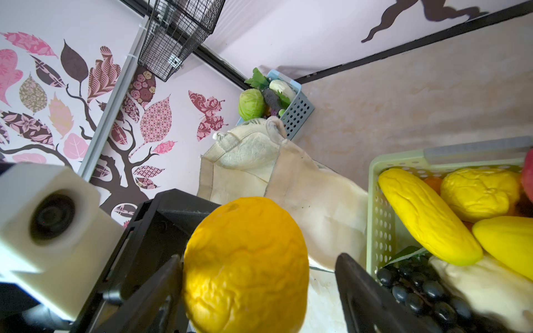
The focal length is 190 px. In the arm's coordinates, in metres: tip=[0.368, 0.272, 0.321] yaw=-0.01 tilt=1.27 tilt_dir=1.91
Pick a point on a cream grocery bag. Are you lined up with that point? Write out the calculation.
Cream grocery bag: at (288, 173)
Where the gripper would land, going straight down: (256, 264)
Offset right in the picture ≈ -0.030 m, ignoring height (the point only appears right of the landing spot because of the viewpoint)
Offset up in the picture ≈ 0.097 m
Picture right, in the arm's axes = (cos(yaw), sin(yaw)) = (cos(-0.01), sin(-0.01)) = (1.000, -0.010)
Picture up, in the arm's axes = (-sin(yaw), cos(yaw)) = (0.010, 1.000)
Move = offset right × picture right + offset up × picture up = -0.030 × (1.000, -0.010) + 0.097 × (0.010, 1.000) = (-0.029, 0.097) m
New position = tip + move = (0.368, 0.272) + (-0.029, 0.097) = (0.339, 0.369) m
Length of the move = √((-0.029)² + 0.097²) = 0.101 m
Lined up (within 0.02 m)? 0.101 ≥ 0.02, so no
